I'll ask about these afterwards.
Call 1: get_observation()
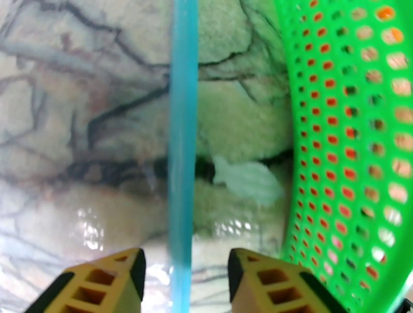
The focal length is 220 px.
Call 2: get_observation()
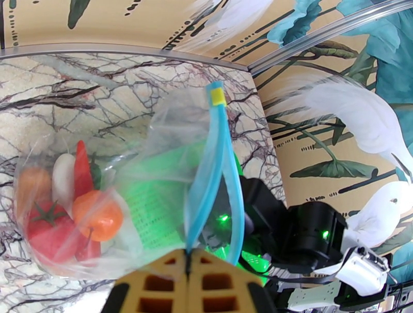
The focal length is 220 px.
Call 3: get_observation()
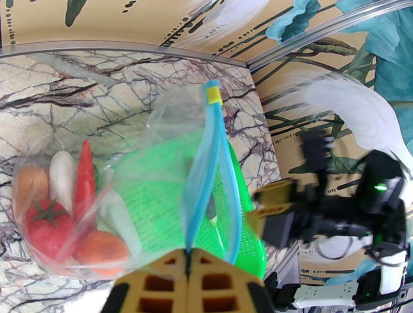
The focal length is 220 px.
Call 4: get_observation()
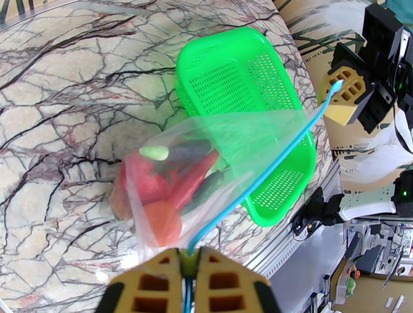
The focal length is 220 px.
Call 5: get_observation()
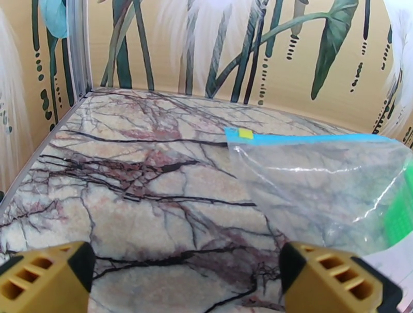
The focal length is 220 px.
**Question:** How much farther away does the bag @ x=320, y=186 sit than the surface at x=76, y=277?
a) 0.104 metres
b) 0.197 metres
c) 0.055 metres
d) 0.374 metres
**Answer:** b

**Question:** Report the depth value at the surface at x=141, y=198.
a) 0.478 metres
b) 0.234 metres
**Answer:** b

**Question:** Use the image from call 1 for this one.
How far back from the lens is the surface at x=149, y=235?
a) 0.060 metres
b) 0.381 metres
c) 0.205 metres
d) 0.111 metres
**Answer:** d

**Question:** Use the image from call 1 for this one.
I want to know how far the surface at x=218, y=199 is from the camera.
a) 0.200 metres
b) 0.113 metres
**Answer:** b

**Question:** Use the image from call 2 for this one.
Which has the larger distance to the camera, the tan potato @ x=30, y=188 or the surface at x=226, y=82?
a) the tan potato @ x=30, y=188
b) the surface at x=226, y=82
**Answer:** b

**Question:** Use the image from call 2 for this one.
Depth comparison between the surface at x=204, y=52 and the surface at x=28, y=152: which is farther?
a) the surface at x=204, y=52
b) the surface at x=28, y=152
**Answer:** a

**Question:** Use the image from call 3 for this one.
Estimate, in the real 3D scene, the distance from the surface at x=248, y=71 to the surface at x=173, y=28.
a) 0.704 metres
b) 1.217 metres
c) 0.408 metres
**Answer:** c

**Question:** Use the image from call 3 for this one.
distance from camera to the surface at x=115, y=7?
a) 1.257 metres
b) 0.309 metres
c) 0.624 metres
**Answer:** b

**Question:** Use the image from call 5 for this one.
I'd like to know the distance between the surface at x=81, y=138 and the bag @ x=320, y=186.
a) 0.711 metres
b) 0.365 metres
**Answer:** b

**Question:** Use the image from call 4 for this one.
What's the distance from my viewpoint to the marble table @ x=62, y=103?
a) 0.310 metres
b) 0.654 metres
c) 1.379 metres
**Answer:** a

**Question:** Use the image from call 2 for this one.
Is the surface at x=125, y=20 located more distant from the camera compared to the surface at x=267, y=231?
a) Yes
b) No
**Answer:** a

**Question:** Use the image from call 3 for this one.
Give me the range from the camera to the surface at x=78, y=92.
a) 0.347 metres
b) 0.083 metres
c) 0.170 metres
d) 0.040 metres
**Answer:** a

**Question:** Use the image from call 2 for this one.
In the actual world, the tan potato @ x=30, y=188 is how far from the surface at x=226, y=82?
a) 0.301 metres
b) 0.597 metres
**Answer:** b

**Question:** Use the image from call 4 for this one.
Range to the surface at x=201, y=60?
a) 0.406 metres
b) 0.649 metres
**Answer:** a

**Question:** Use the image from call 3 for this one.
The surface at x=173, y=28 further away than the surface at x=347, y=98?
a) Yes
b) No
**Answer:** b

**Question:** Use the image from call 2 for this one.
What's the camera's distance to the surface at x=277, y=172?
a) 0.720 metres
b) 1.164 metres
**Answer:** a

